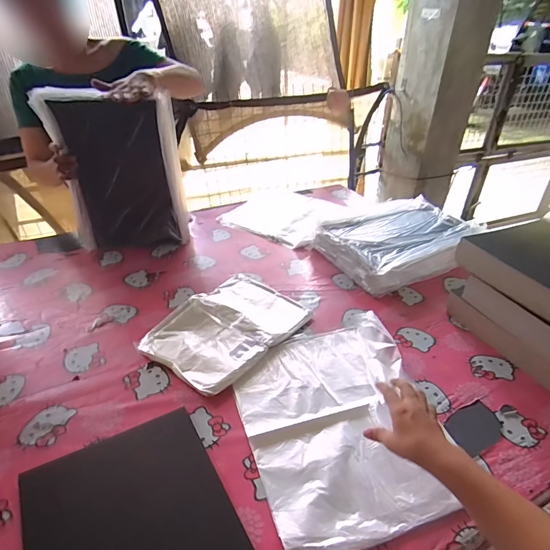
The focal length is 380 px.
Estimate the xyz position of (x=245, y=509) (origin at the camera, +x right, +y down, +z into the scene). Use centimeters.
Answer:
(-4.2, 33.5, 51.0)

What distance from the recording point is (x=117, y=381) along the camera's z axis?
0.722 meters

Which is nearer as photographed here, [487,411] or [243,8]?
[487,411]

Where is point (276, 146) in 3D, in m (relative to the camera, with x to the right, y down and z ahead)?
(0.018, -0.673, 2.178)

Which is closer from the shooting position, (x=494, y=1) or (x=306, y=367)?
(x=306, y=367)

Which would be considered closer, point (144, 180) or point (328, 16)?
point (144, 180)

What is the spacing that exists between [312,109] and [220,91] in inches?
19.74

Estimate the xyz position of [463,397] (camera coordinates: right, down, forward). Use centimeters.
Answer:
(35.2, 23.0, 67.3)

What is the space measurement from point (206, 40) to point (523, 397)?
1955mm

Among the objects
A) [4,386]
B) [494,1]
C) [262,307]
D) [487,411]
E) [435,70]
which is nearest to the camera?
[487,411]

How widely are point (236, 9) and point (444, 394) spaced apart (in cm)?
194.6

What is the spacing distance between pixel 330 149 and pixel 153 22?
102.4cm

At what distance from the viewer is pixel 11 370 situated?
2.491 ft

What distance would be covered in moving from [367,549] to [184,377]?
41.9cm

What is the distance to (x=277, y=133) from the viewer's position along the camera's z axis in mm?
2172

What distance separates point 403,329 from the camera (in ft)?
2.763

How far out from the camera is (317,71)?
2.147m

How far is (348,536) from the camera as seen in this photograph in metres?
0.462

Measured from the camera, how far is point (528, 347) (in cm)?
70.4

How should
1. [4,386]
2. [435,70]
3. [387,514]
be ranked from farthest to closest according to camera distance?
1. [435,70]
2. [4,386]
3. [387,514]

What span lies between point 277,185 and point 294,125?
342 millimetres

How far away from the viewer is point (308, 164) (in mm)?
2332

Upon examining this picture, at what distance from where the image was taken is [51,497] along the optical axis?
540mm
